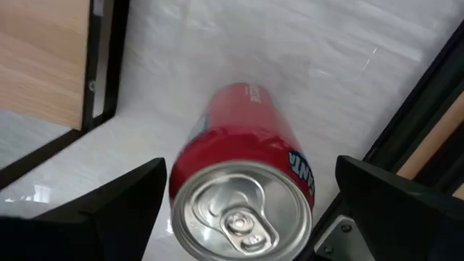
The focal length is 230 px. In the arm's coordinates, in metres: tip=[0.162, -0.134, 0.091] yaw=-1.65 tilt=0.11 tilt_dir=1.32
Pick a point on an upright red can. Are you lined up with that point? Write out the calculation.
Upright red can: at (243, 174)
Spot straight below the gripper: (254, 169)
Gap right in the image ~ -0.004 m
Gap up in the image ~ 0.012 m (as if seen from straight overhead; perspective puts the point's pixel below the landing spot)
Image right, in the arm's axes = (cos(yaw), sin(yaw)) = (cos(-1.65), sin(-1.65)) = (-0.079, -0.997)
Image up, in the arm's axes = (-sin(yaw), cos(yaw)) = (0.997, -0.079)
Move = gap right * image right + gap up * image up = -0.004 * (-0.079, -0.997) + 0.012 * (0.997, -0.079) = (0.012, 0.003) m
Target = tip + move = (0.162, -0.134) + (0.012, 0.003) = (0.174, -0.131) m
Distance to move = sqrt(0.012**2 + 0.003**2) = 0.012 m
Lined up (within 0.02 m)? 0.012 < 0.02, so yes
